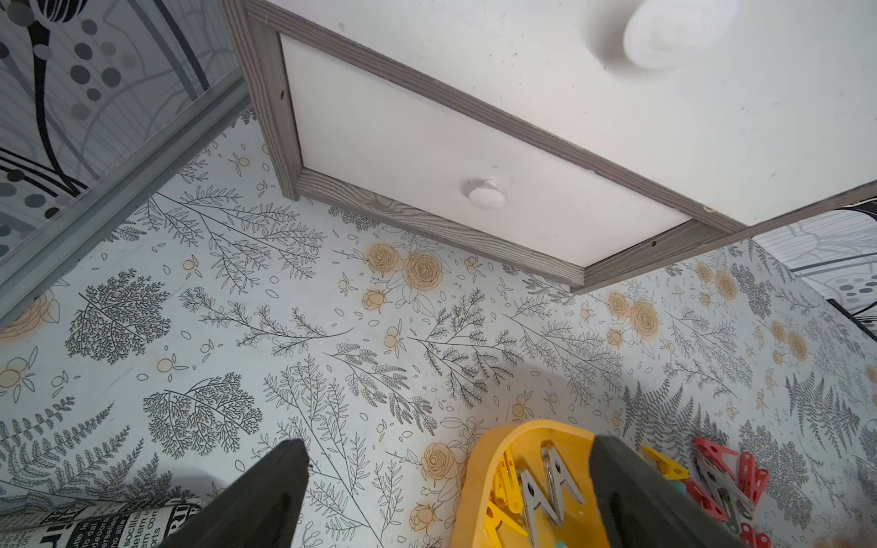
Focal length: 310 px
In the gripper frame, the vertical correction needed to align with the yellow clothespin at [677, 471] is 23.0 centimetres down.
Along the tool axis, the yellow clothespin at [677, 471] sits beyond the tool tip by 14.0 centimetres.
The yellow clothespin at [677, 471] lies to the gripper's right.
